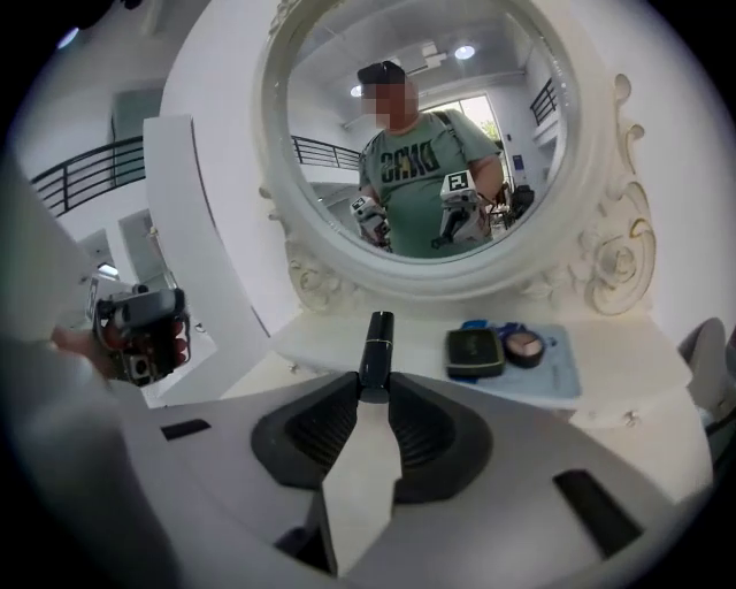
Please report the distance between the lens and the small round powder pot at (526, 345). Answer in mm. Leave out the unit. 156
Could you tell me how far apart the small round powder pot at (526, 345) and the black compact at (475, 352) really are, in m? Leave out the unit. 0.063
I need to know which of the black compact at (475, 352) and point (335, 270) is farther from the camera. point (335, 270)
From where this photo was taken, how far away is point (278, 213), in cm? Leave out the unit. 31.6
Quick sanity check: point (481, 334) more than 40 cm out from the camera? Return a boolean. False
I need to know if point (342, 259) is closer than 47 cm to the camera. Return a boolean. True
